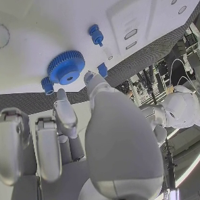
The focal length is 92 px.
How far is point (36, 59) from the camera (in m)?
0.101
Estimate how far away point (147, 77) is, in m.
0.641
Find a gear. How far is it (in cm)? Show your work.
Pixel: (67, 68)
Endpoints: (49, 77), (83, 57)
Size in the image = sqrt((83 - 49)**2 + (77 - 57)**2) = 39 px
Actual size ~ 5.7 cm
Distance = focal length * actual size / size in the image = 92 * 5.7 / 39 = 13.4 cm
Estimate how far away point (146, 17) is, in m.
0.099
